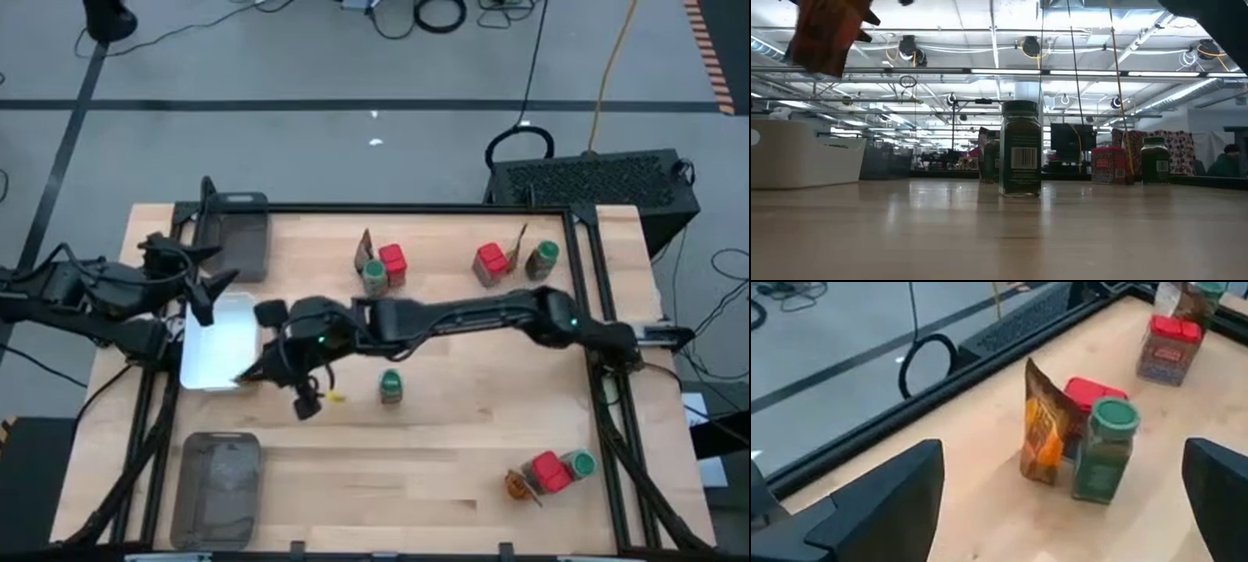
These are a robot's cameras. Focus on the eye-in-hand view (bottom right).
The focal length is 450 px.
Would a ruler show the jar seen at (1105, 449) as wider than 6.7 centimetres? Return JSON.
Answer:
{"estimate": false}
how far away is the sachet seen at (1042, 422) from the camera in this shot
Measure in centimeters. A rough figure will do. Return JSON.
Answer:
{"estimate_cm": 43}
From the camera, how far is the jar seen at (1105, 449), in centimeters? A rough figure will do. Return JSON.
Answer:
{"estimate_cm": 40}
